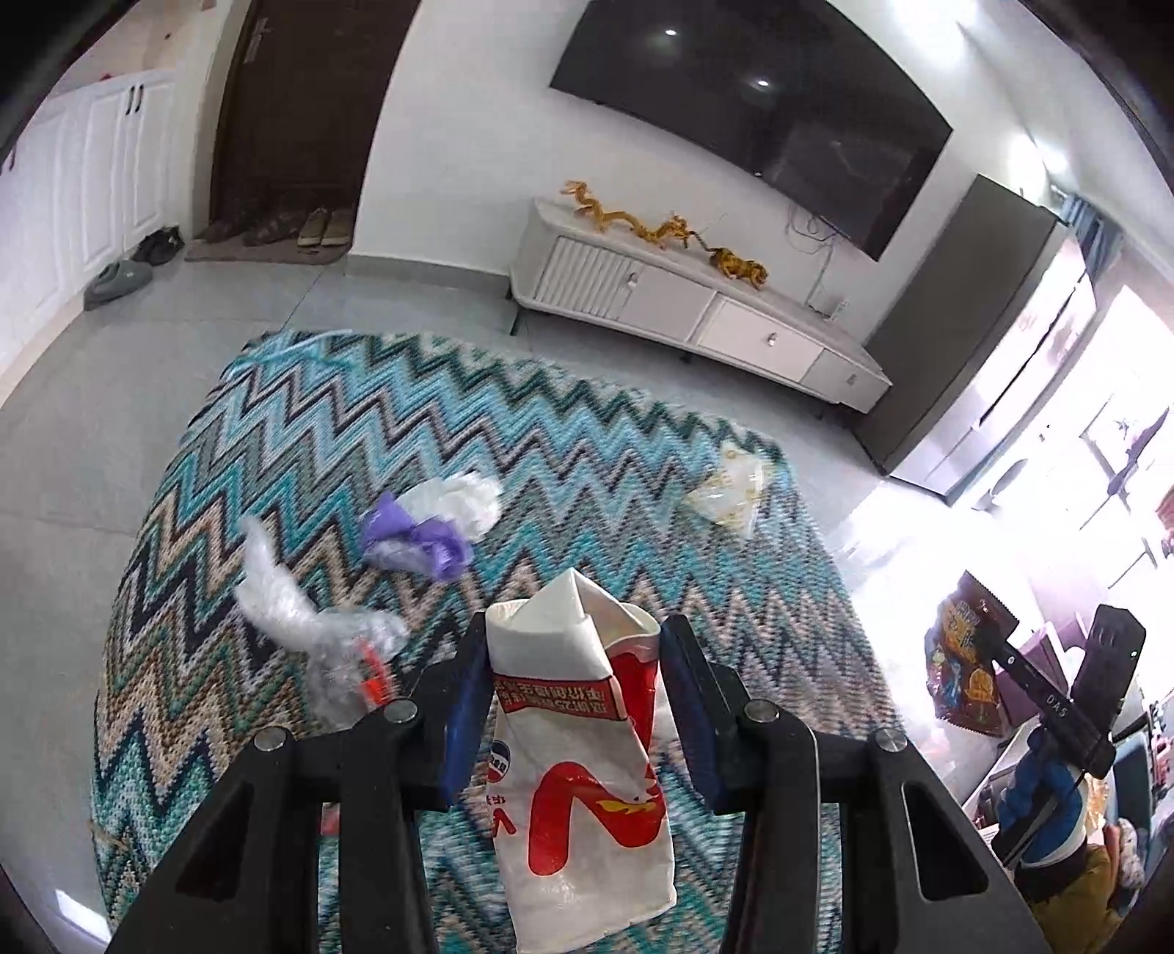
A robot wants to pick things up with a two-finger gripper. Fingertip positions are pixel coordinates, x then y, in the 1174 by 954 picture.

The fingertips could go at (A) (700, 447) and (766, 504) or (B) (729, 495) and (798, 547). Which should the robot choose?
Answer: A

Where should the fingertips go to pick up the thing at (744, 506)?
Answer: [[699, 460], [765, 513]]

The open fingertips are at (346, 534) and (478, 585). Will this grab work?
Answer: Yes

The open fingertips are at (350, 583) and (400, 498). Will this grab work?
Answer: Yes

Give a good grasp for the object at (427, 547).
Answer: [[361, 511], [470, 601]]

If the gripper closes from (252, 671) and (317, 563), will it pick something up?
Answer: Yes

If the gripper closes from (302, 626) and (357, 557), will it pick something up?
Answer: No

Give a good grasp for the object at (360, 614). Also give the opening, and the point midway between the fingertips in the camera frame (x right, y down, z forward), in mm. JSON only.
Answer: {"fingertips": [[284, 670], [330, 591]], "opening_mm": 53, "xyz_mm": [-142, 62, 199]}

